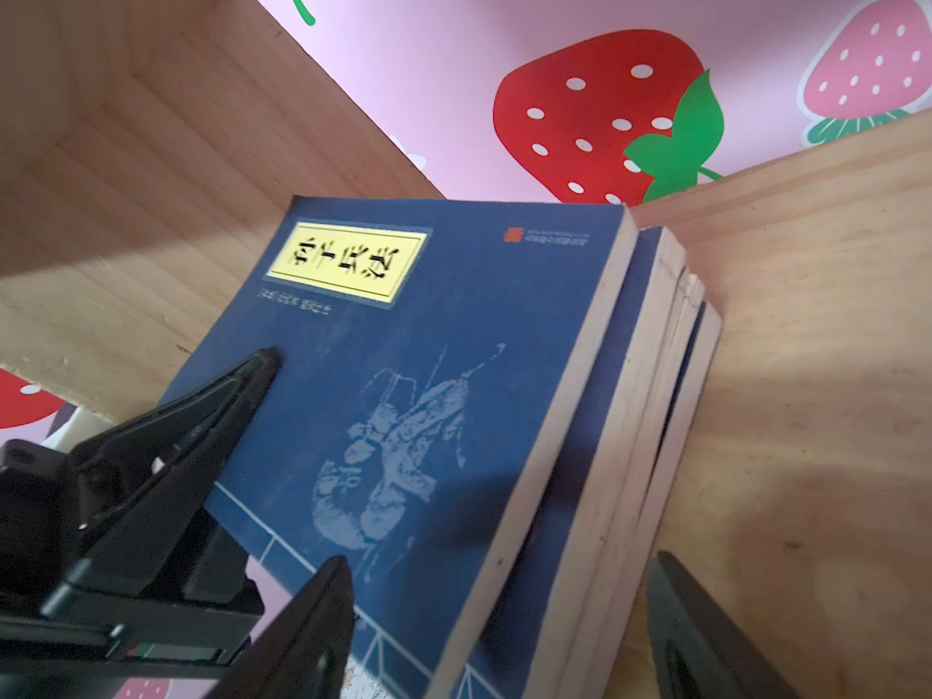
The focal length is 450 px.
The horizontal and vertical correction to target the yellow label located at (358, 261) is 6 cm to the left and 3 cm up.
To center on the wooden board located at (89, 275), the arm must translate left.
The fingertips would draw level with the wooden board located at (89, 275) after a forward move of 13 cm.
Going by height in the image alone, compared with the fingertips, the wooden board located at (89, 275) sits higher.
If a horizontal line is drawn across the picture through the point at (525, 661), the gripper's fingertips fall above it.
